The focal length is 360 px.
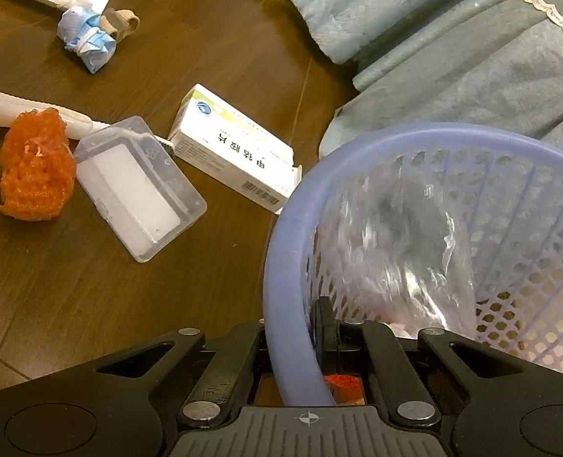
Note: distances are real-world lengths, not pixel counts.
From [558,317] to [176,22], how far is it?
455 millimetres

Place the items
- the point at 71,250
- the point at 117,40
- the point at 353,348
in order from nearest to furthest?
the point at 353,348, the point at 71,250, the point at 117,40

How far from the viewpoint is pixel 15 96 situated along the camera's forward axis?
0.631 feet

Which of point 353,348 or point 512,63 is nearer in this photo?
point 353,348

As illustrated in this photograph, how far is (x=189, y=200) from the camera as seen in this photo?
10.02 inches

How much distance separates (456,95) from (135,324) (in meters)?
0.403

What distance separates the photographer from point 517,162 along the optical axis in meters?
0.186

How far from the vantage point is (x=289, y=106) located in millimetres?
441

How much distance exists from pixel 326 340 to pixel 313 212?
0.150ft

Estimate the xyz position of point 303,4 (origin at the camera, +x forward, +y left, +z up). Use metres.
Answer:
(0.632, -0.038, 0.430)

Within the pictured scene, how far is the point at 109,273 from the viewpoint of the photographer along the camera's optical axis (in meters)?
0.193

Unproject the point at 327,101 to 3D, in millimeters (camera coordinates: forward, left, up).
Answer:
(537, -68, 189)

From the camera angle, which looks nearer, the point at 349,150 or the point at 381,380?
the point at 381,380

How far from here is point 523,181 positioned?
0.624ft

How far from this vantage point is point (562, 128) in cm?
33.1

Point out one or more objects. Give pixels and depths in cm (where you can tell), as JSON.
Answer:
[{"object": "orange net", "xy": [33, 172]}, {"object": "white box", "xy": [236, 150], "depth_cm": 29.4}, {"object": "clear plastic case", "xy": [138, 197]}]

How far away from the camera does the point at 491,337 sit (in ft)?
0.779

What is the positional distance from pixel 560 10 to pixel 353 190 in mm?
439
